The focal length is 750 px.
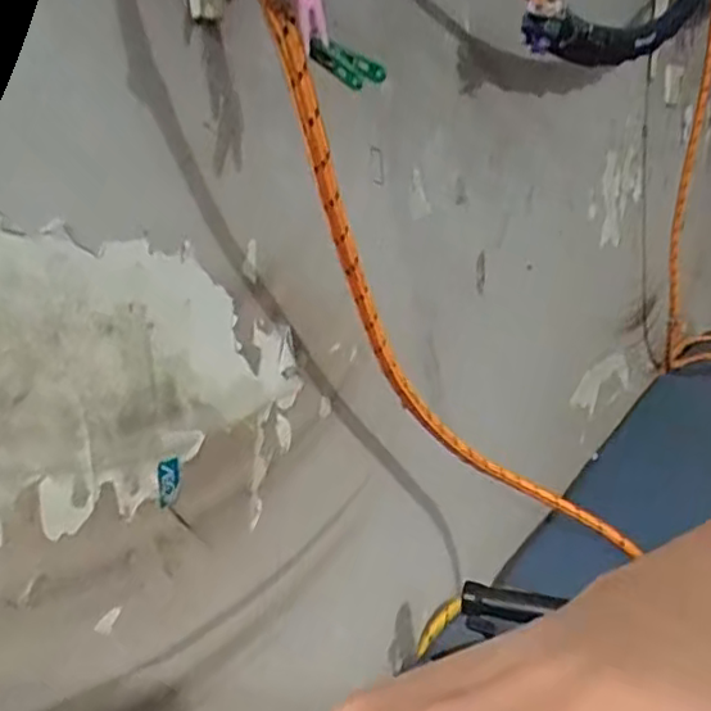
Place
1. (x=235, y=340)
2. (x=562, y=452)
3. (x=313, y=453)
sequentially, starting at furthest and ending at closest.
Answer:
(x=562, y=452) > (x=313, y=453) > (x=235, y=340)

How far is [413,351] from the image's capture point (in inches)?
32.71

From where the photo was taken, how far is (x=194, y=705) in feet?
1.849

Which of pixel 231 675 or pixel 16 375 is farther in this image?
pixel 231 675

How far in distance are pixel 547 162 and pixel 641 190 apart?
581 millimetres

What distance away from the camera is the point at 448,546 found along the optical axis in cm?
89.4

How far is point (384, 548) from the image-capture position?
2.635ft

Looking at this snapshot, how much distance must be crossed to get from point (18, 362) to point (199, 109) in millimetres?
206

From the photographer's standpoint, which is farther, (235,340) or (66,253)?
(235,340)

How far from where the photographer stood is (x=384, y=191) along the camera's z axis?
698mm

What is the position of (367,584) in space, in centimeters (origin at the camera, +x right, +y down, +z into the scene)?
(1.3, 24.1, 79.5)

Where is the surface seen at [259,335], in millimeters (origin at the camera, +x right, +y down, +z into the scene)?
(-73, -15, 573)

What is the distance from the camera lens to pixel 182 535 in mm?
529

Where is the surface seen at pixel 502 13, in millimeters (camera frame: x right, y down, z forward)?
(149, -346, 762)

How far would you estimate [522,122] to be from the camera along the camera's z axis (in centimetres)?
91.1

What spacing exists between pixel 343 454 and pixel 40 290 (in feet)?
1.137

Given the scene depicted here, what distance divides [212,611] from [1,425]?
0.238 m

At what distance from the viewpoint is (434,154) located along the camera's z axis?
30.11 inches

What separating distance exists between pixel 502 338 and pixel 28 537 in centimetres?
74.4

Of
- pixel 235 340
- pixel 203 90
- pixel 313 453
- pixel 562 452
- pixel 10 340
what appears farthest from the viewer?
pixel 562 452

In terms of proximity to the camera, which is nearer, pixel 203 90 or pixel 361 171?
pixel 203 90

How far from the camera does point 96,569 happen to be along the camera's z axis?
0.471 meters

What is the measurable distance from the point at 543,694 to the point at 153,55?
437 millimetres
